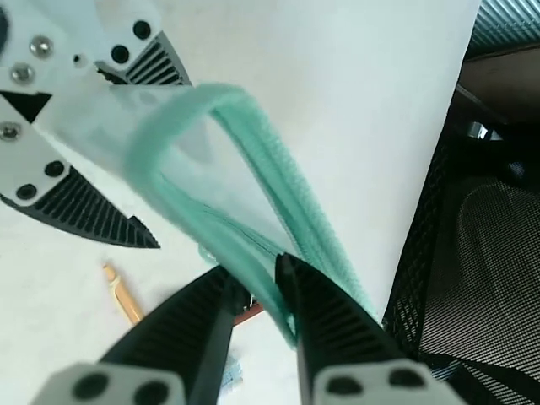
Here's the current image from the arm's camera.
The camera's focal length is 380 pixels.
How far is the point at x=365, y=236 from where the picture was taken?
467mm
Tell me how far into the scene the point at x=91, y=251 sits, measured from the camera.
290mm
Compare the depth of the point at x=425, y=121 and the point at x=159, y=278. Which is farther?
The point at x=425, y=121
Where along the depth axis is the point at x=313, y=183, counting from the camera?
405mm
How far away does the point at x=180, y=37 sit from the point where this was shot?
290mm
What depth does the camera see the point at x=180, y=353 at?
86mm
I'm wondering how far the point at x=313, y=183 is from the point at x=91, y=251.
222mm
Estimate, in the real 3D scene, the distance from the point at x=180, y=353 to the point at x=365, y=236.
407mm
